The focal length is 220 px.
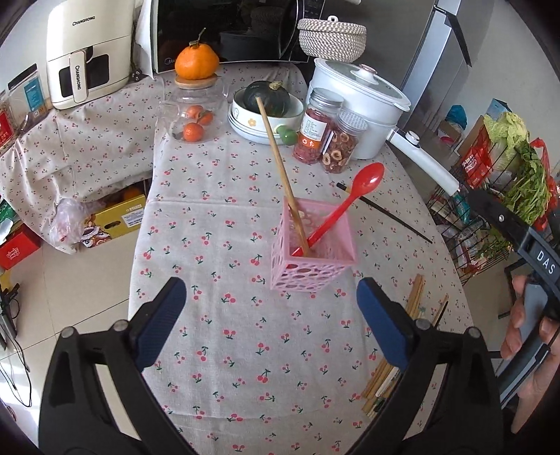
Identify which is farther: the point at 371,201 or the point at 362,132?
the point at 371,201

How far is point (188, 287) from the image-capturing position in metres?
0.25

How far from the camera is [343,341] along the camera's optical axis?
237mm

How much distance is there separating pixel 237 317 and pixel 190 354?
74mm

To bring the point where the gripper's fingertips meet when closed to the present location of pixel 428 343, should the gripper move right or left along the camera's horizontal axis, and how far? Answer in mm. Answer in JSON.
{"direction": "right", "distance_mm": 58}

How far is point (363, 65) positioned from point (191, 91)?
0.36m

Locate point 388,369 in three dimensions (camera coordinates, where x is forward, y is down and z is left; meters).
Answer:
(0.211, 0.207, -0.163)

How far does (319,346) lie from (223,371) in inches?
4.72

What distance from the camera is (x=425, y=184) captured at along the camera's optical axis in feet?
3.36

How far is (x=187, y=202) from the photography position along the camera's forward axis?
12.41 inches

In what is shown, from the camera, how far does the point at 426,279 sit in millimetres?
312

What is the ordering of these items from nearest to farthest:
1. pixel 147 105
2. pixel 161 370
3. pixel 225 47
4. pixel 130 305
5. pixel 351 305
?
pixel 161 370 → pixel 130 305 → pixel 351 305 → pixel 225 47 → pixel 147 105

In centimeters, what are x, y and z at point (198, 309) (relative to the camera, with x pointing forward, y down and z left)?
(23.5, 10.8, 8.7)

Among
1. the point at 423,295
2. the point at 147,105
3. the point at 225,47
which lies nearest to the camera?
the point at 423,295

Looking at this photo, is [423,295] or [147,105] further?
[147,105]

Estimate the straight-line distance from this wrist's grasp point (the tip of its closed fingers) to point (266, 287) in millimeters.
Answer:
147

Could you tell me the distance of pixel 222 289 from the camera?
0.26 meters

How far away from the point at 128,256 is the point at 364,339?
641 millimetres

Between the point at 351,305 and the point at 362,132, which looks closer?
the point at 351,305

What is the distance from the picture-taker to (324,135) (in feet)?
1.19

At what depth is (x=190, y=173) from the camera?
34.8 centimetres

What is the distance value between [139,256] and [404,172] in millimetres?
618

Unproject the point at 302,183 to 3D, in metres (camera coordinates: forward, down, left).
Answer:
(0.386, -0.067, -0.058)

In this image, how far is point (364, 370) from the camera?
0.702ft

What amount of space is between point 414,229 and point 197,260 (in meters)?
0.41

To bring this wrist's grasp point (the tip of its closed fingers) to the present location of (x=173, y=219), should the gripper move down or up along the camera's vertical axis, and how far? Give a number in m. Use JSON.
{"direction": "up", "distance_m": 0.035}

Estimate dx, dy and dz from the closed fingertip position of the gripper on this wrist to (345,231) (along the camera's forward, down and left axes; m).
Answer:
(0.092, -0.022, -0.081)
